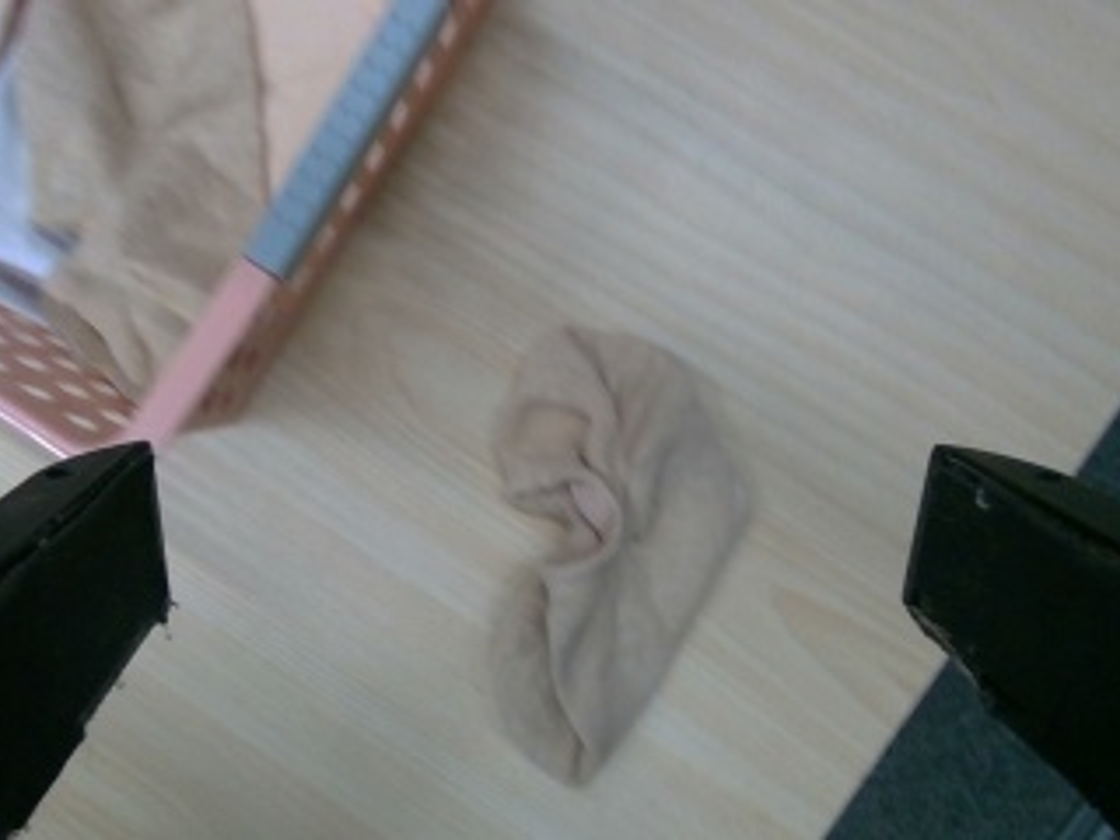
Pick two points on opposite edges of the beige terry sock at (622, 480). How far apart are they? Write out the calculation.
Physical span: about 13.6 cm
Edge pixels: (618, 741), (625, 338)
Apparent span = sqrt((625 - 618)^2 + (741 - 338)^2) = 403 px
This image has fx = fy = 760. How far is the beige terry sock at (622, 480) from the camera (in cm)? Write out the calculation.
Depth = focal length * physical span / apparent span = 760 * 13.6 / 403 = 25.6 cm
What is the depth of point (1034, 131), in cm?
24.3
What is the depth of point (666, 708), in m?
0.256
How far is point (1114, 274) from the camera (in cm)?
24.2
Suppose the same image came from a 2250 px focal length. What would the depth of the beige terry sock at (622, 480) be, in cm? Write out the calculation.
Depth = focal length * physical span / apparent span = 2250 * 13.6 / 403 = 75.9 cm
